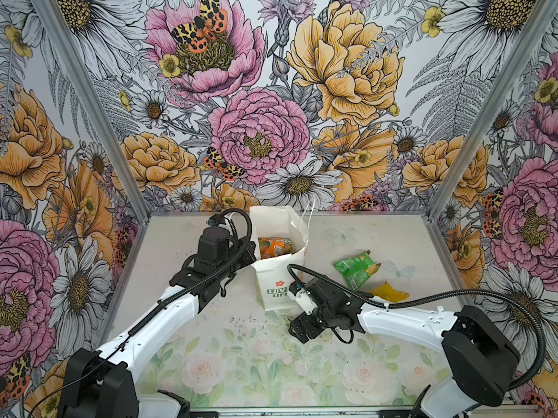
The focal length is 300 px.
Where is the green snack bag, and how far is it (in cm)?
(359, 270), 100.4 cm
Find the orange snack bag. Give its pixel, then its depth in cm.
(269, 247), 96.2 cm
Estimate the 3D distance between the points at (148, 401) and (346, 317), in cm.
41.3
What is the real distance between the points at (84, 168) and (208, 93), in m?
0.428
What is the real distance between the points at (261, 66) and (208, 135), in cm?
27.5
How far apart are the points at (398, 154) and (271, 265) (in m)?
0.649
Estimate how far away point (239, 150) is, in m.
1.053
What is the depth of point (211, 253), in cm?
61.3
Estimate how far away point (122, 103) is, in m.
0.927
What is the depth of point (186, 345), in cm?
89.5
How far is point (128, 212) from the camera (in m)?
1.163
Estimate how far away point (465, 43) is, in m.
0.811
